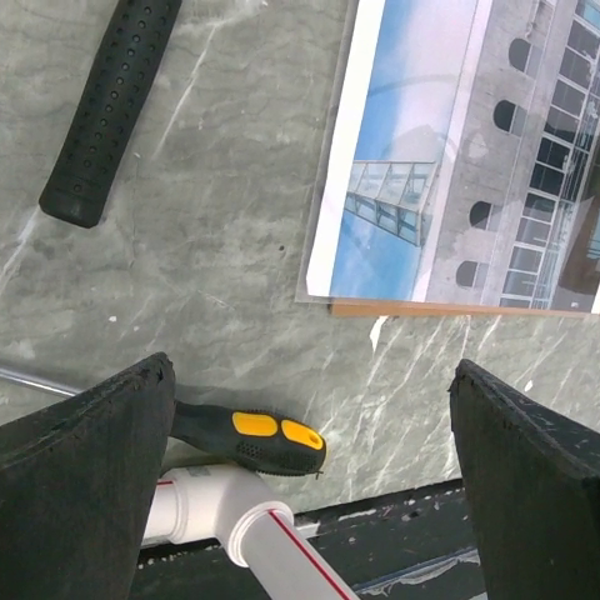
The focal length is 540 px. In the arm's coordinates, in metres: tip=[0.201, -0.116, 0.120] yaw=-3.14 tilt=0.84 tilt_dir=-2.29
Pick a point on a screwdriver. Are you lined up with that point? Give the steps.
Screwdriver: pixel (256, 438)
Spot straight below the gripper: (169, 282)
Offset right in the picture ≈ 0.028 m
Offset up in the picture ≈ -0.075 m
Picture right, in the arm's axes = (cos(yaw), sin(yaw)) = (cos(-3.14), sin(-3.14)) = (-1.000, -0.002)
Picture up, in the arm's axes = (-sin(yaw), cos(yaw)) = (0.002, -1.000)
Move = offset right * picture right + offset up * picture up = 0.028 * (-1.000, -0.002) + (-0.075) * (0.002, -1.000) = (-0.028, 0.075) m
Goal = tip + move = (0.201, -0.116) + (-0.028, 0.075) = (0.173, -0.041) m
Distance to move = sqrt((-0.028)^2 + 0.075^2) = 0.080 m
Lined up (within 0.02 m)? 0.080 >= 0.02, so no
